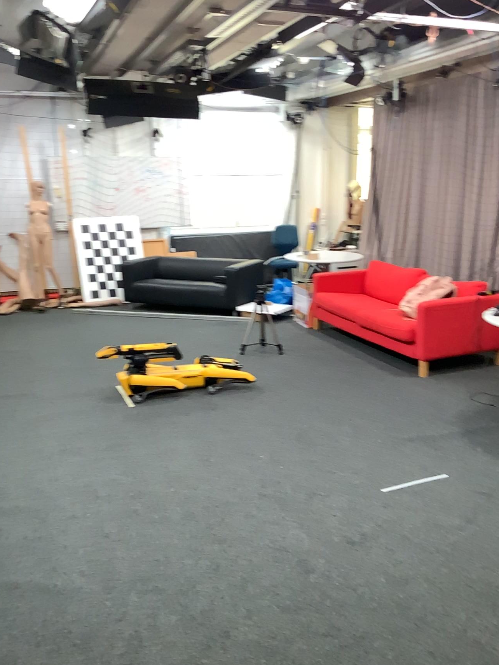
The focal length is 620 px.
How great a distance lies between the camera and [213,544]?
112 inches

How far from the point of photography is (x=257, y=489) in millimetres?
3378

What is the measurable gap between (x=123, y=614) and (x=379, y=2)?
390 cm

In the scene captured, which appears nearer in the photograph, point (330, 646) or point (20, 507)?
point (330, 646)

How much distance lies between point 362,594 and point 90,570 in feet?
3.78

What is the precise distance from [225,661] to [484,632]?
0.96 metres

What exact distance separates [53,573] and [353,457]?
1856mm

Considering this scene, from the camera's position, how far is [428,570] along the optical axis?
2.64 m

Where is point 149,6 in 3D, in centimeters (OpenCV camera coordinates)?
(-72, -234, 445)

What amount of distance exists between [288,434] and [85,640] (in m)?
2.09

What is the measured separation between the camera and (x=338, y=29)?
4814 mm

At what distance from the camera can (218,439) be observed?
4041mm

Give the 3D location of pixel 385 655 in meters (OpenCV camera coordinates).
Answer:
(0.48, 1.14, 2.17)

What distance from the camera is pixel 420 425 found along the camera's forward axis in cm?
424

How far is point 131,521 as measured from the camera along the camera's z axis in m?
3.06

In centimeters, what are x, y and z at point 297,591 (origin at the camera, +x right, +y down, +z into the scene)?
(20, 105, 252)

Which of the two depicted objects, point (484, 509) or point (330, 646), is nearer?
point (330, 646)

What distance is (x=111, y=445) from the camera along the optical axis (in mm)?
3964

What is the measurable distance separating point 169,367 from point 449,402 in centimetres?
218

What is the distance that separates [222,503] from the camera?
10.6 ft
